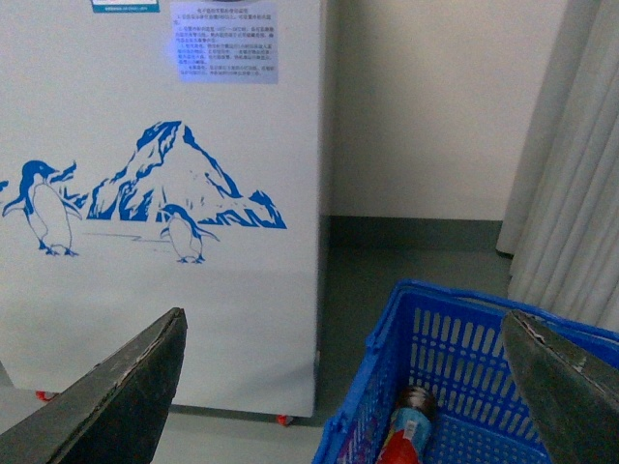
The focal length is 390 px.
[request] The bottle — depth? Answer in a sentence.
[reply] The camera is 57.4 centimeters from the bottle.
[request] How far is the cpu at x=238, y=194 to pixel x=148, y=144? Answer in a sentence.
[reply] I can't spot any cpu.
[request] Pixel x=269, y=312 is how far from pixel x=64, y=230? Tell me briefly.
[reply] Roughly 27.7 centimeters in a straight line.
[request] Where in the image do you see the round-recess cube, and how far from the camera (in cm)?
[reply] I can't tell, because I don't see any round-recess cube.
